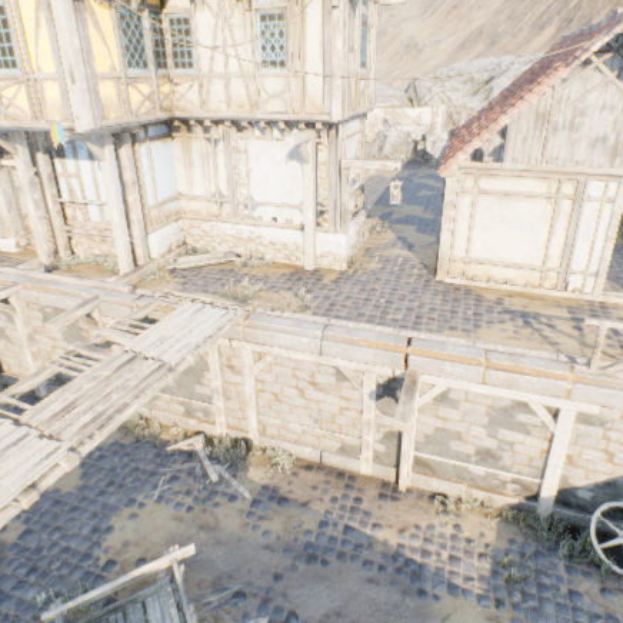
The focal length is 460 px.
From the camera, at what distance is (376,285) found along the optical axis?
38.5 feet

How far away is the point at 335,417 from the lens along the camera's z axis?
411 inches

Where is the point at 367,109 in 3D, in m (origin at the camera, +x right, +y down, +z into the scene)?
(1.63, -5.87, 12.57)

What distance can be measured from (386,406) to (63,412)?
19.5ft

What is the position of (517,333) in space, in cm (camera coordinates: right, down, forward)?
(431, 41, 959)

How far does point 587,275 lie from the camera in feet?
34.8

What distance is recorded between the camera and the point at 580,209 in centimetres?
997

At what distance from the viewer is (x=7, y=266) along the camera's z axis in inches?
516

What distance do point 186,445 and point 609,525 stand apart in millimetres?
8872

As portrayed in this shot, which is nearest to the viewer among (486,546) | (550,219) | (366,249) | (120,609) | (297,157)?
(120,609)

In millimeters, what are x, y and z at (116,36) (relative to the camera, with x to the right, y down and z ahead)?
(-4226, -5969, 9300)

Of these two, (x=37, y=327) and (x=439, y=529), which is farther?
(x=37, y=327)

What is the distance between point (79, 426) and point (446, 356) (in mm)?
6284

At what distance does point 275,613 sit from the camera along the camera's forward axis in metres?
8.30

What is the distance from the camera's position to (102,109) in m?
9.31

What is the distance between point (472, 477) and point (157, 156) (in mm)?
11028

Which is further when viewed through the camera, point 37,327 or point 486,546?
point 37,327

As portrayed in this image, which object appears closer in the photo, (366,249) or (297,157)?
(297,157)

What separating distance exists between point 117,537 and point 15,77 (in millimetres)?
9479

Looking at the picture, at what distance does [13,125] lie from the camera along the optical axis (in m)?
9.55

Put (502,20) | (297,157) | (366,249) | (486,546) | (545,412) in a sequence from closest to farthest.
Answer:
(545,412) → (486,546) → (297,157) → (366,249) → (502,20)

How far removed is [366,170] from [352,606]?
2086 cm

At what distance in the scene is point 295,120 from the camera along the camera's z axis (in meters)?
10.8
